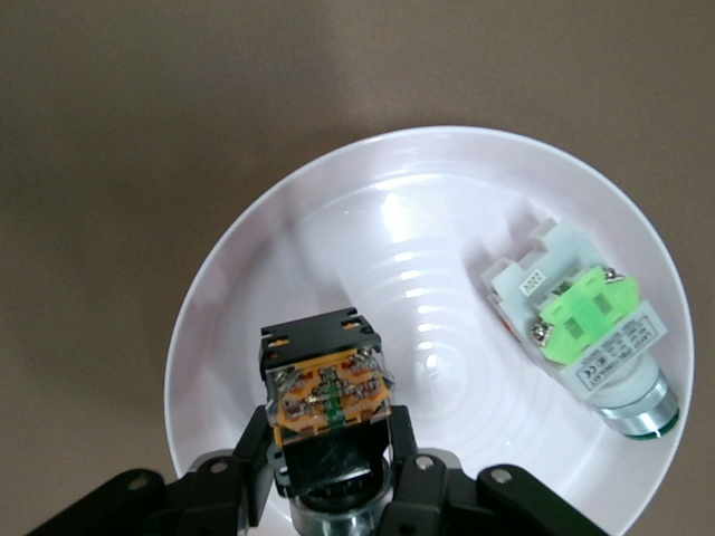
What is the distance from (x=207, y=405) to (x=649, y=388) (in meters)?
0.15

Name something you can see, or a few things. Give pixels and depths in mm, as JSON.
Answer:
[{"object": "pale pink plate", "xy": [279, 212], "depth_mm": 137}, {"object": "orange switch", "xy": [326, 388], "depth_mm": 121}]

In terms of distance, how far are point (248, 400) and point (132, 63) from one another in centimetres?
11.9

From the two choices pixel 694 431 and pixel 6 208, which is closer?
pixel 6 208

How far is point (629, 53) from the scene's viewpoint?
151mm

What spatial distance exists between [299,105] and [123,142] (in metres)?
0.06

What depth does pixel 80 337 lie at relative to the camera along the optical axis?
14.9 centimetres

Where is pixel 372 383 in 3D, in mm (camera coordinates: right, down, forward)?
(4, 33, 123)

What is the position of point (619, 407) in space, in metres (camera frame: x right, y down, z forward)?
(0.089, 0.047, 0.147)

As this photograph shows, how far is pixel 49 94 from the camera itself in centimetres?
13.4

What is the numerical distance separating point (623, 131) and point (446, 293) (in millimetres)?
88

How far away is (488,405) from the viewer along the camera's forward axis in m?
0.17

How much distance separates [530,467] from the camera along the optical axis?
0.17 m

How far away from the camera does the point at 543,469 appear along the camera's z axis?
0.570 feet

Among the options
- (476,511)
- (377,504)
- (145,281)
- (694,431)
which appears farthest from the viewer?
(694,431)

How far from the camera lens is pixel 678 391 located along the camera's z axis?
156 mm

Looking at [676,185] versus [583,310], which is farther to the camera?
[676,185]

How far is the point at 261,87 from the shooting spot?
0.14m
